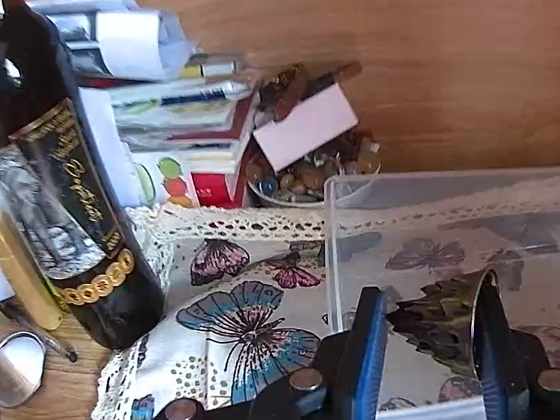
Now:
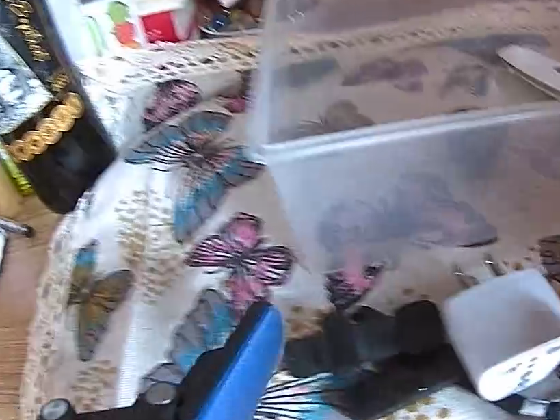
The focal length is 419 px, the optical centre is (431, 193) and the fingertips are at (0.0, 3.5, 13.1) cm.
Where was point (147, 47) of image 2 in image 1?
[198, 208]
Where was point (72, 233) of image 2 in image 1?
[127, 381]
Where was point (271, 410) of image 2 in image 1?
out of view
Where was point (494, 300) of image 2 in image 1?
out of view
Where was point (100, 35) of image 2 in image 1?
[150, 184]
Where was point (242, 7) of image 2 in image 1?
[292, 172]
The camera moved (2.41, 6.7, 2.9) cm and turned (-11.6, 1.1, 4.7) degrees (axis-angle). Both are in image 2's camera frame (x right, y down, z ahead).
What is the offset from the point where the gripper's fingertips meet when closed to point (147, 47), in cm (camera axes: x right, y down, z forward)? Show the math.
Same point in image 1: (198, 208)
Lens distortion: too large to triangulate
Estimated depth ≈ 21.9 cm
Right of the camera ≈ -18.9 cm
Down from the camera ≈ -9.7 cm
From the fingertips = (right, down, depth) − fingertips = (-18.9, -9.7, 21.9) − (0.0, 3.5, 13.1) = (-18.9, -13.2, 8.8) cm
Would closing now pinch that exact spot? no
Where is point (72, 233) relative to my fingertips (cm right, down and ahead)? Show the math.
Same point in image 1: (127, 381)
Lens distortion: too large to triangulate
Estimated depth ≈ 17.2 cm
Right of the camera ≈ -20.4 cm
Down from the camera ≈ 2.3 cm
From the fingertips = (right, down, depth) − fingertips = (-20.4, 2.3, 17.2) − (0.0, 3.5, 13.1) = (-20.4, -1.2, 4.1) cm
Would closing now pinch that exact spot? no
